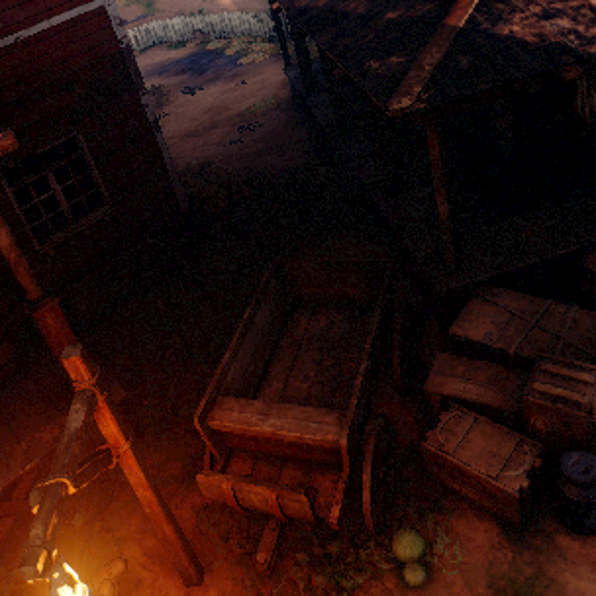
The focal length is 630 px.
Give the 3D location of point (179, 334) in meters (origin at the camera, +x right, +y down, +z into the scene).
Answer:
(-1.98, 0.52, 10.41)

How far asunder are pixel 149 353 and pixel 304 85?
7.64 metres

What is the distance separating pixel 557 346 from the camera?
7.51 m

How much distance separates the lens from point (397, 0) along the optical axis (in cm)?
843

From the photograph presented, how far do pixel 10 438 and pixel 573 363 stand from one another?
6.62m

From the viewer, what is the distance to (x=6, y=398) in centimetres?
862

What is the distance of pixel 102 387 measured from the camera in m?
5.53

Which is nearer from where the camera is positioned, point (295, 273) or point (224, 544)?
point (224, 544)

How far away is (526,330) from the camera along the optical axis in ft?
25.5

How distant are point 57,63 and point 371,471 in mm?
6998

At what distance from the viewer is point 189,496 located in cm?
815

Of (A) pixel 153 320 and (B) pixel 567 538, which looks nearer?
(B) pixel 567 538

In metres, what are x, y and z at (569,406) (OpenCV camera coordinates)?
(2.61, 0.97, 6.73)

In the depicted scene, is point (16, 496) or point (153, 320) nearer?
point (16, 496)

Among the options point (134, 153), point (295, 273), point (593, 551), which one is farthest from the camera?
point (134, 153)

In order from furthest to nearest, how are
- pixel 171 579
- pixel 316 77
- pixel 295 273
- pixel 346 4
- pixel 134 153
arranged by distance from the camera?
pixel 316 77
pixel 134 153
pixel 346 4
pixel 295 273
pixel 171 579

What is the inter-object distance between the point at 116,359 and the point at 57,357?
7.37 feet

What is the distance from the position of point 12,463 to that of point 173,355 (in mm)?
2898

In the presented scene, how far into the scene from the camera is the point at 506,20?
705 centimetres

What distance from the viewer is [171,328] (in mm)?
10553

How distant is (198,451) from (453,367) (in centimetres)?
342

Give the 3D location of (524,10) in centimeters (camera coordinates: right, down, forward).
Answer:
(264, -339, 711)

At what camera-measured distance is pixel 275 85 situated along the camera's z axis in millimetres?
17917
